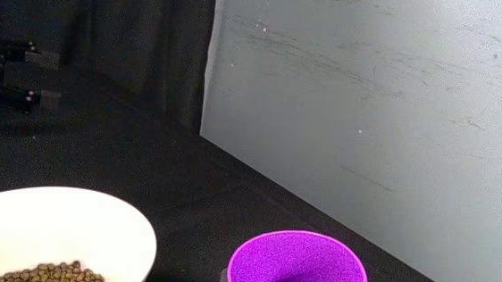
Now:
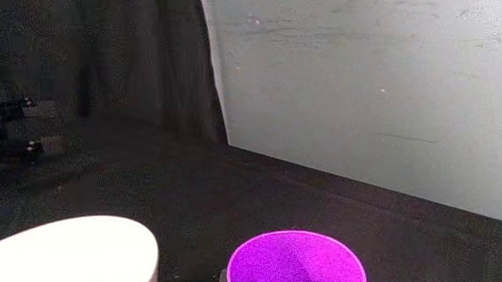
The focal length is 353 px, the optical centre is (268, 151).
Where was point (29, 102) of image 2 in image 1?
[32, 47]
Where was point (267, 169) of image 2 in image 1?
[243, 177]
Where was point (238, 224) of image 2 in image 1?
[209, 224]
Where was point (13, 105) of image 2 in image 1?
[16, 46]
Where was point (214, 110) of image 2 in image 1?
[196, 97]
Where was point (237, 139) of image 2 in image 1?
[209, 131]
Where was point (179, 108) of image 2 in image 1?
[163, 84]
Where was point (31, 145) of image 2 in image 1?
[30, 95]
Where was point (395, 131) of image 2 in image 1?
[359, 170]
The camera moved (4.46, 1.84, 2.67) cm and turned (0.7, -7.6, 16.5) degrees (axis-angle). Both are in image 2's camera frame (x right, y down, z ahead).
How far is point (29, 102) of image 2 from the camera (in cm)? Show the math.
In image 1: (32, 47)
Lens distortion: small
Without the rotation = (32, 47) rotated by (-0.7, 7.6, -16.5) degrees = (78, 119)
Parallax in x = 78 - 29 = 49 px
Pixels from centre = 78 - 268 = -190 px
Depth = (focal length · move right - pixels from centre · move ahead) / parallax = (353 · 4.46 - (-190) · 2.67) / 49 = (1574.38 - (-507.3)) / 49 = 2081.68 / 49 = 42.5 cm
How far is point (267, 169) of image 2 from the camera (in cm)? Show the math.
In image 1: (243, 177)
Lens distortion: small
Without the rotation = (243, 177) rotated by (-0.7, 7.6, -16.5) degrees = (298, 181)
Parallax in x = 298 - 267 = 31 px
Pixels from centre = 298 - 268 = 30 px
Depth = (focal length · move right - pixels from centre · move ahead) / parallax = (353 · 4.46 - 30 · 2.67) / 31 = (1574.38 - 80.1) / 31 = 1494.28 / 31 = 48.2 cm
